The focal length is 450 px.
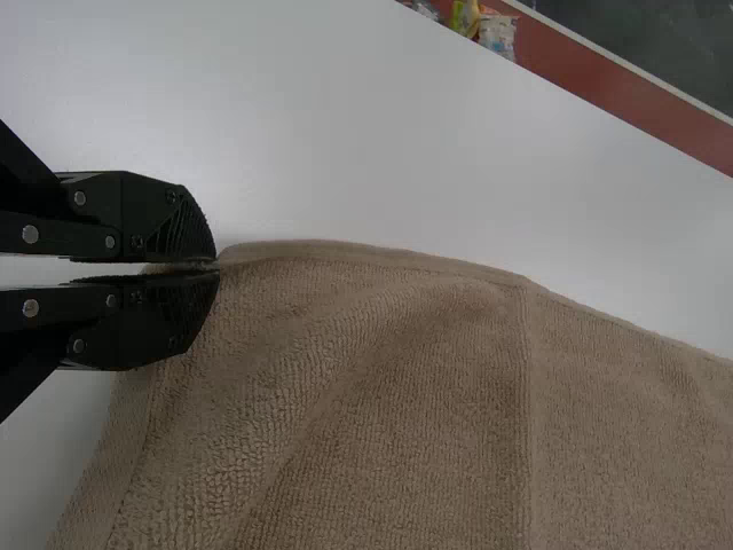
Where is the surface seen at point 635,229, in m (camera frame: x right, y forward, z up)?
(0.196, 0.324, 0.030)

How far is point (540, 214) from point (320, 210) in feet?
0.495

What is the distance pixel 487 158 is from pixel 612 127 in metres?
0.157

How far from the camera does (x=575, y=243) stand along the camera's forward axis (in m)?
0.294

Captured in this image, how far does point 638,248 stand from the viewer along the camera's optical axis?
315 mm

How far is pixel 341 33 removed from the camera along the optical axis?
0.322m

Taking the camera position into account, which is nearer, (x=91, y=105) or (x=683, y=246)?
(x=91, y=105)

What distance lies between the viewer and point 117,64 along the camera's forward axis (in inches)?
9.47

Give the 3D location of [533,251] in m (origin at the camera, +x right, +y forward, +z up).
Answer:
(0.103, 0.277, 0.012)

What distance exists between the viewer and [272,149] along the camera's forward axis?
0.247 meters

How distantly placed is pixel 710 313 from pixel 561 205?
4.96 inches

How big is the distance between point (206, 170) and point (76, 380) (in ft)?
0.368

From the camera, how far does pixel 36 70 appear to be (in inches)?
8.71

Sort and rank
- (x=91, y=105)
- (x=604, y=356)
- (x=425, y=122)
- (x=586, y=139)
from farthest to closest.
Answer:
(x=586, y=139) > (x=425, y=122) > (x=604, y=356) > (x=91, y=105)

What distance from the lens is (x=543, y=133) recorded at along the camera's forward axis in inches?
13.58

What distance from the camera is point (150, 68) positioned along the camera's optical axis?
0.247 metres

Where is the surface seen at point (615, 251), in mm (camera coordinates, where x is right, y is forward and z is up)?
(170, 304, 13)

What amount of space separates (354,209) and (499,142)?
13.8 centimetres

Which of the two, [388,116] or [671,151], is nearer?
[388,116]

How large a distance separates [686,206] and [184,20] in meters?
0.396

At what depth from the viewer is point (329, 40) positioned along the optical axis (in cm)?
31.3

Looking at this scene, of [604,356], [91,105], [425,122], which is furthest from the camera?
[425,122]

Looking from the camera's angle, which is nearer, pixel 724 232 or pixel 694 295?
pixel 694 295
